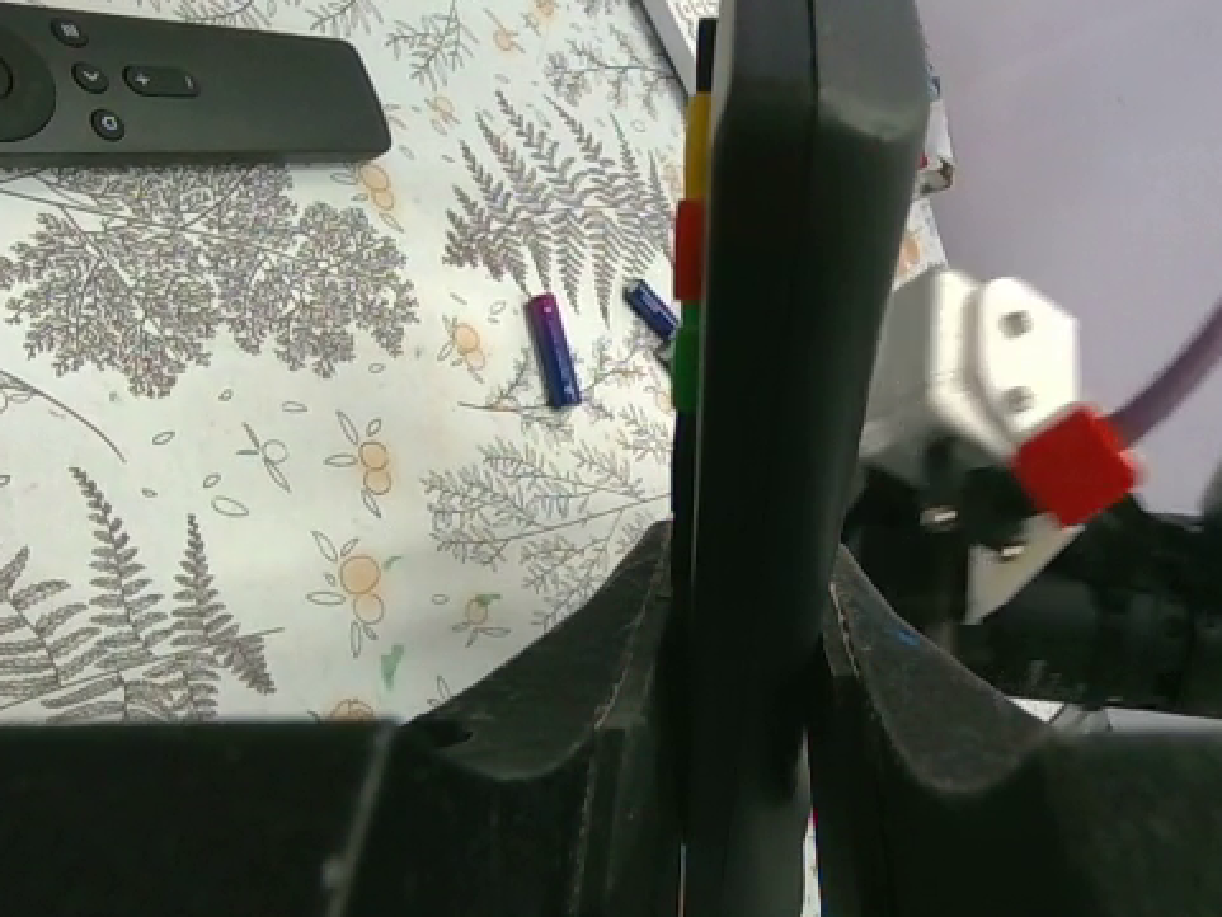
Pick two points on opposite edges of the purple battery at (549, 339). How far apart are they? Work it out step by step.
Real span ≈ 4.2 cm
Edge pixels: (538, 295), (567, 406)
Span in pixels = √((567 - 538)² + (406 - 295)²) = 115 px
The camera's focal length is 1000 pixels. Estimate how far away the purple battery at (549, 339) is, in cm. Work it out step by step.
Distance from the camera = focal length × real span / span in pixels = 1000 × 4.2 / 115 = 36.5 cm
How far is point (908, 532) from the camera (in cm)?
24.6
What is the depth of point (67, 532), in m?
0.223
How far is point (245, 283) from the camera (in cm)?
27.7
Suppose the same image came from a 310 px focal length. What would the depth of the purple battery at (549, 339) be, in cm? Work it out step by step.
Distance from the camera = focal length × real span / span in pixels = 310 × 4.2 / 115 = 11.3 cm
